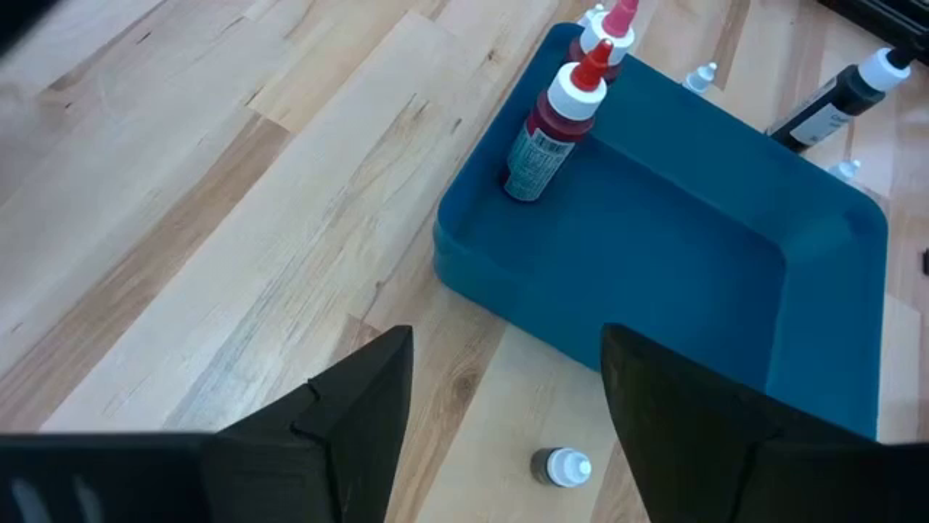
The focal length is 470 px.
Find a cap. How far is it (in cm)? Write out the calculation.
Position in the image: (569, 467)
Opposite edges: (546, 467), (591, 467)
Size in pixels = 591 - 546 = 45 px
True size ~ 2.2 cm
Distance from the camera = focal length * true size / size in pixels = 470 * 2.2 / 45 = 23.0 cm
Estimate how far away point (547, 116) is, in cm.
25.4
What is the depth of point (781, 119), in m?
0.400
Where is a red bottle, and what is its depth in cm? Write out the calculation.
Position in the image: (559, 122)
Opposite edges: (536, 106), (586, 132)
Size in pixels = sqrt((586 - 536)**2 + (132 - 106)**2) = 56 px
True size ~ 3.1 cm
Distance from the camera = focal length * true size / size in pixels = 470 * 3.1 / 56 = 26.0 cm
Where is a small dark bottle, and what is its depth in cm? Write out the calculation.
Position in the image: (852, 92)
Opposite edges: (832, 80), (855, 115)
Size in pixels = sqrt((855 - 832)**2 + (115 - 80)**2) = 42 px
True size ~ 3.2 cm
Distance from the camera = focal length * true size / size in pixels = 470 * 3.2 / 42 = 35.8 cm
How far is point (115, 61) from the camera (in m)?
0.290
